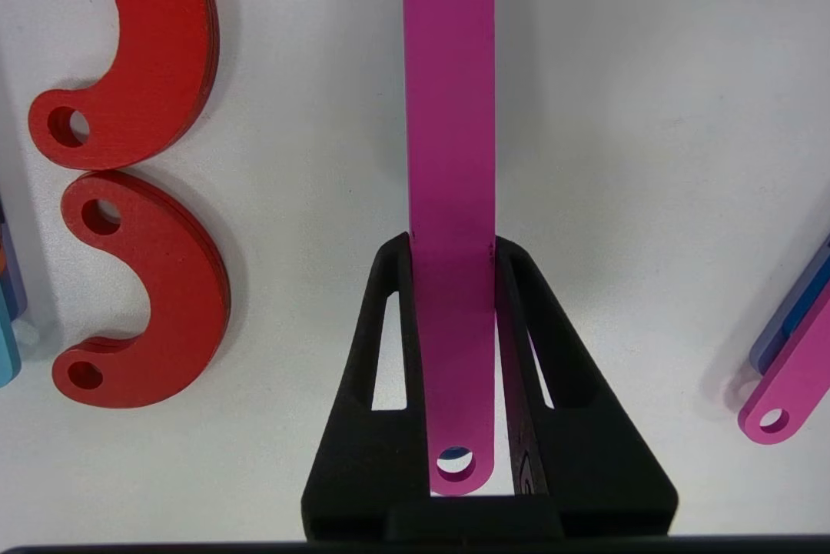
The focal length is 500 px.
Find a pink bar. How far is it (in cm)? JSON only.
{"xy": [449, 154], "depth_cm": 11.1}
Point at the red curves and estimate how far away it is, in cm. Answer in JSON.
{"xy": [153, 285], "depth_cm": 13.5}
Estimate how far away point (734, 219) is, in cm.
14.4
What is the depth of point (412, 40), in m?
0.10
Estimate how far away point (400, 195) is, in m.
0.14
